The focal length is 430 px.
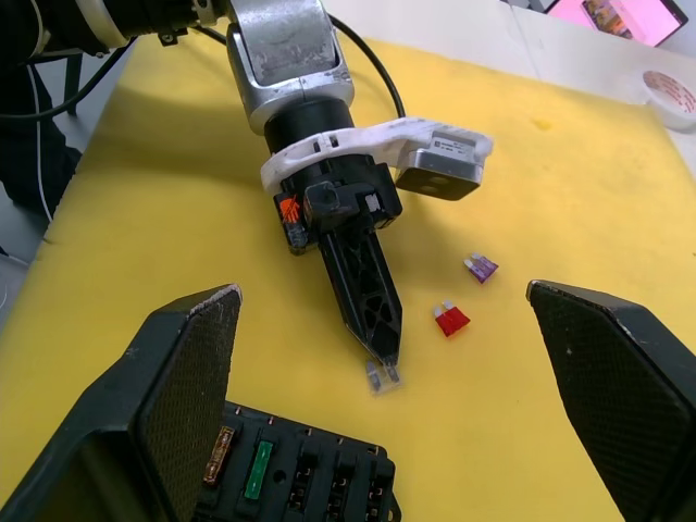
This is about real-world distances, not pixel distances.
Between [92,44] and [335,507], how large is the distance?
245 millimetres

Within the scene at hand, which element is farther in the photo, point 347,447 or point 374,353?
point 374,353

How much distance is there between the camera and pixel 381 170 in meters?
0.22

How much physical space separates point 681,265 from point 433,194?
0.25 metres

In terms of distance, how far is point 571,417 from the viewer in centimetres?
8.8

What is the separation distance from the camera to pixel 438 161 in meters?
0.22

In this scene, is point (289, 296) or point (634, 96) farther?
point (634, 96)

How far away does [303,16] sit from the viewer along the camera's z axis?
0.699ft

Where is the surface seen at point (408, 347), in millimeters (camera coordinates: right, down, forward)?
(33, 49, 236)

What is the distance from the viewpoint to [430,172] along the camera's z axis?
0.725 feet

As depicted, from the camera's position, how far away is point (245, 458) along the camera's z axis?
0.16 meters

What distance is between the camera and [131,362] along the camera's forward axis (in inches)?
2.56

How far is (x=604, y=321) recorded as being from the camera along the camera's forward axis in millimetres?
74

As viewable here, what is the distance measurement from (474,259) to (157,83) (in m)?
0.24

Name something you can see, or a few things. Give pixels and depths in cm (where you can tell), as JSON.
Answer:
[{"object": "clear fuse", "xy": [383, 376]}, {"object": "fuse box", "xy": [299, 471], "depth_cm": 17.0}]

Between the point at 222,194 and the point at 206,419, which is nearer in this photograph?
the point at 206,419

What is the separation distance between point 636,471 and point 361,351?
0.17m

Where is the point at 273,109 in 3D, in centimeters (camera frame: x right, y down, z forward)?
(-3.8, -7.5, 21.6)
